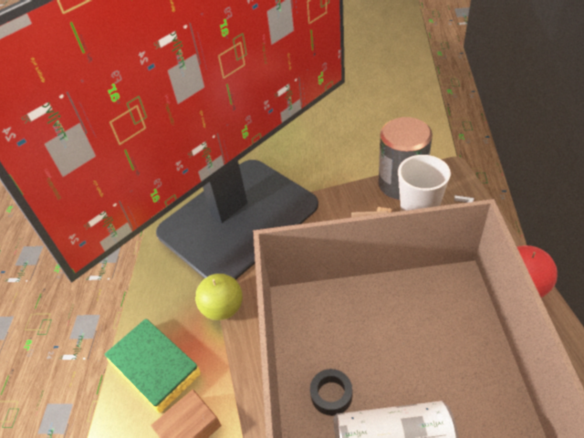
**Question:** Could you work out the distance between the monitor located at (141, 117) and the cup located at (424, 178)?
Options: 16.1 inches | 49.7 inches | 28.3 inches | 9.1 inches
**Answer:** 16.1 inches

**Question:** Could you work out the distance between the can located at (400, 149) and the block located at (187, 419)?
Options: 2.6 inches | 17.8 inches | 4.9 inches | 9.4 inches
**Answer:** 17.8 inches

**Question:** Could you work out the distance between the point at (8, 374) and the point at (131, 252)?
Options: 17.9 inches | 25.9 inches
**Answer:** 17.9 inches

